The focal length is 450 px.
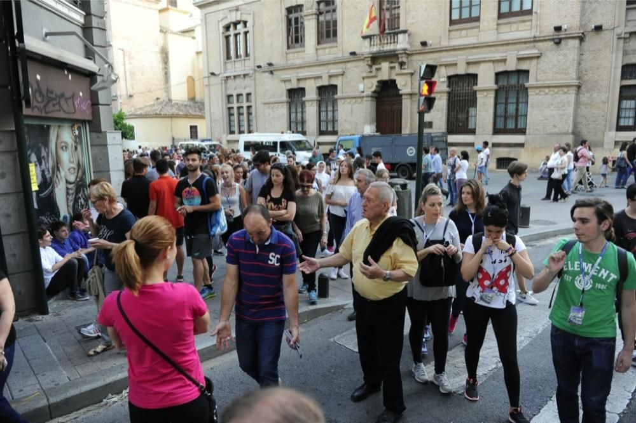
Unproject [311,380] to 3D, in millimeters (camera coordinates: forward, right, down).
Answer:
(4441, -60, 1678)

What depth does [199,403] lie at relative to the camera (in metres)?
2.56

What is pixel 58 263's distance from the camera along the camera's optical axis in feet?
20.2

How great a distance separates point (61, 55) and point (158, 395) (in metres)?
6.22

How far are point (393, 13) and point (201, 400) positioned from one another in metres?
27.7

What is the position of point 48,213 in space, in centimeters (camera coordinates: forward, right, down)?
(682, -412, 2)

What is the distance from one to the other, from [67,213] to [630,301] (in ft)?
25.5

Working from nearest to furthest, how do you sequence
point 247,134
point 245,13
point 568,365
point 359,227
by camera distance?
1. point 568,365
2. point 359,227
3. point 247,134
4. point 245,13

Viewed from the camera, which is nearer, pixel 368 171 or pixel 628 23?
pixel 368 171

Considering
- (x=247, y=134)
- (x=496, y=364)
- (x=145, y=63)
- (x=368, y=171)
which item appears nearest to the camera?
(x=496, y=364)

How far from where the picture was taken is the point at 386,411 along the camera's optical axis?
12.0ft

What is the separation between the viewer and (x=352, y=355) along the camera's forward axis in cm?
493

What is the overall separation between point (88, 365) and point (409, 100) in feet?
80.6

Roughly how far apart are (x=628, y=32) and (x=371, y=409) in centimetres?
2384

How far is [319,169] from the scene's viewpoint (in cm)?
1138

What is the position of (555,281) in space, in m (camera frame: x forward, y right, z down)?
(7.21, 3.83, 1.12)

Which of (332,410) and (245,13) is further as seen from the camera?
(245,13)

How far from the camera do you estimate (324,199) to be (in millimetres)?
7008

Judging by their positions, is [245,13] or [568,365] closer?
[568,365]

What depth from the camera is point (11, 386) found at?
4168mm

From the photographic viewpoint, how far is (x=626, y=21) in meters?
20.6

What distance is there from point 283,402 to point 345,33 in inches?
1168

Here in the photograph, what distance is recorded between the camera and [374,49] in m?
26.6
